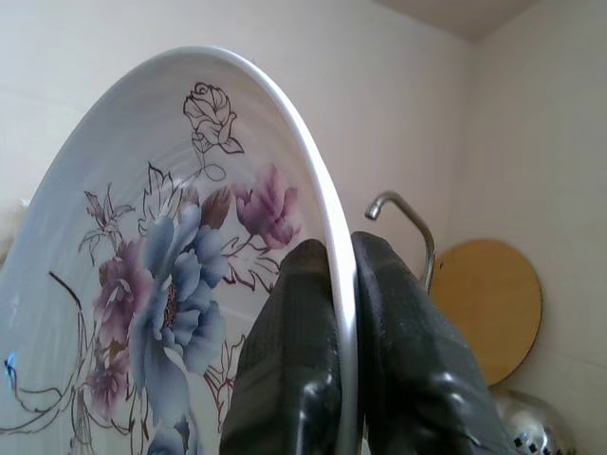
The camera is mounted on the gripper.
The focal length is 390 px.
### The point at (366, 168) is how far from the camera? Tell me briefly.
About 32.7 in.

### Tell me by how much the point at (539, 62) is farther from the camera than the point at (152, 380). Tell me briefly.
25.5 in behind.

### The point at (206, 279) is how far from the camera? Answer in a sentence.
That's 5.3 in.

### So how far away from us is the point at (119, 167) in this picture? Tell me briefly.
6.9 in.

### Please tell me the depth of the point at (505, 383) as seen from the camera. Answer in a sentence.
That's 24.2 in.

